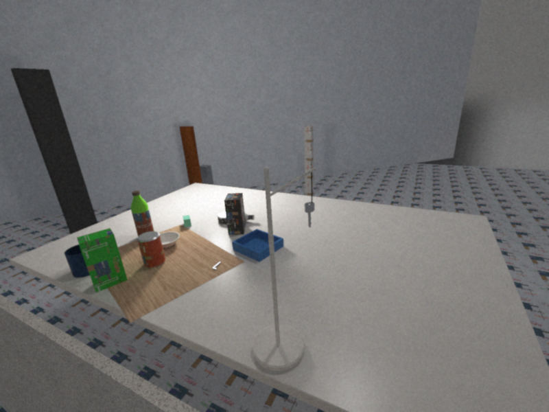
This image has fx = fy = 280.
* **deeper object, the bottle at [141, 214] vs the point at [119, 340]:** the point at [119, 340]
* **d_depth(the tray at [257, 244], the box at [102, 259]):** 9.3 in
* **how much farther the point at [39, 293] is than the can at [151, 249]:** 39.5 in
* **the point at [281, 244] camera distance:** 41.5 in
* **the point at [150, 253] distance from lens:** 37.7 in
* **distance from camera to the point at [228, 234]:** 46.6 in
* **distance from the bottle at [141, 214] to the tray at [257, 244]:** 19.5 in
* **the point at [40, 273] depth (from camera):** 39.1 in
